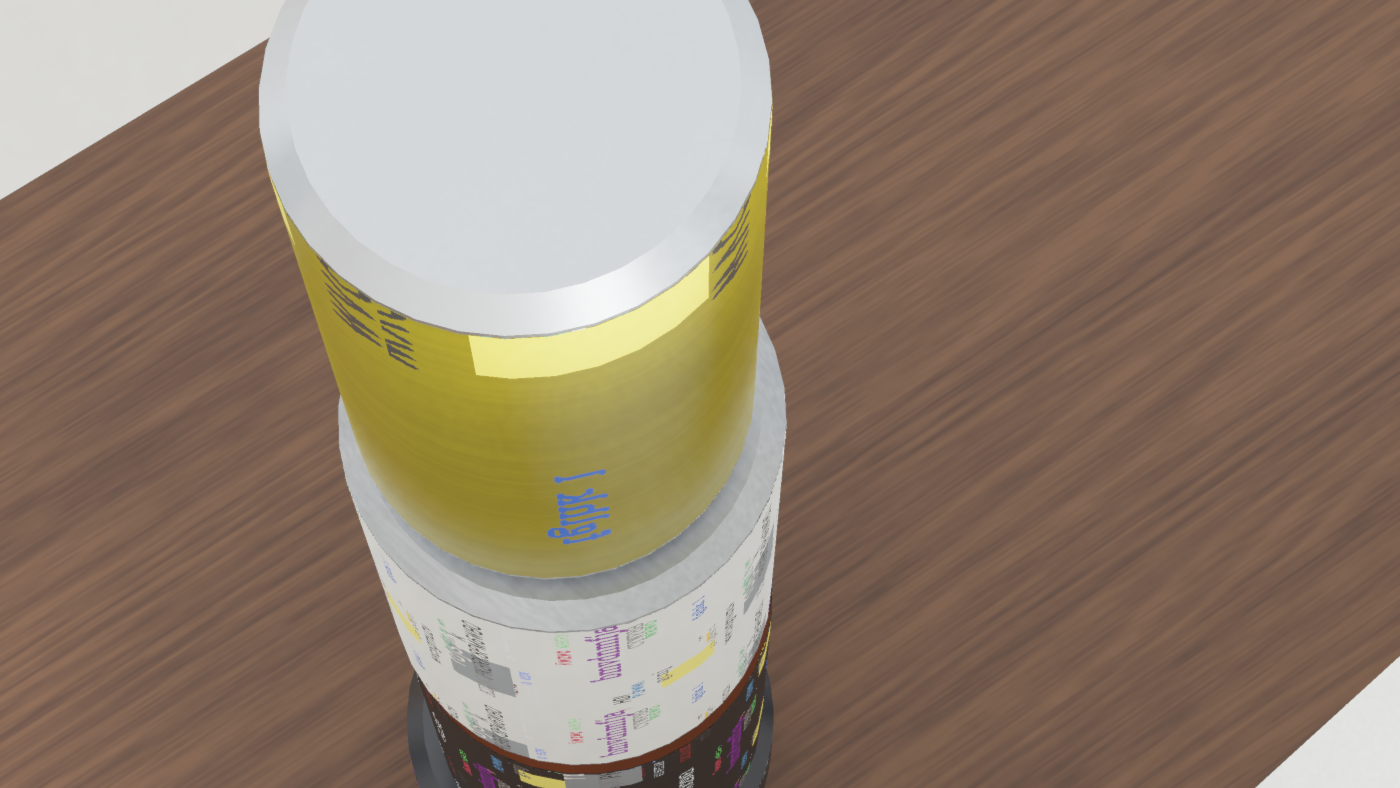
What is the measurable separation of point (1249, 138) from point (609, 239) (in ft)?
1.459

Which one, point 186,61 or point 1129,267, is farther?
point 186,61

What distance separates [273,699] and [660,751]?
0.176 meters

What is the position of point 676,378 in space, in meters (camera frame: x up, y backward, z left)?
(0.002, -0.430, 0.003)

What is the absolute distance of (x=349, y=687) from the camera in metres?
0.760

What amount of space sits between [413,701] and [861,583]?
0.384 ft

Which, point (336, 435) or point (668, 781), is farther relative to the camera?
point (336, 435)

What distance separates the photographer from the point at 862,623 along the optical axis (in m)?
0.766

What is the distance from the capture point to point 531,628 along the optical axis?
1.660 ft

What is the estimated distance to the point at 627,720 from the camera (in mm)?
572

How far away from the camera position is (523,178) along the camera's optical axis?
0.395 m

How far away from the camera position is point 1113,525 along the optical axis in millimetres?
774

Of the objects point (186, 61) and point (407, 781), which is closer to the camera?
point (407, 781)

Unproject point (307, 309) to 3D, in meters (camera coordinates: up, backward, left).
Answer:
(0.021, -0.792, 0.099)

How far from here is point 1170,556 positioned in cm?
77.1

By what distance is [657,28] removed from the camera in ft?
1.319

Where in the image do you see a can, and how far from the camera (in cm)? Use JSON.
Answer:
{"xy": [530, 257], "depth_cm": 39.2}

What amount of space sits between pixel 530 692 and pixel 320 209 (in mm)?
172
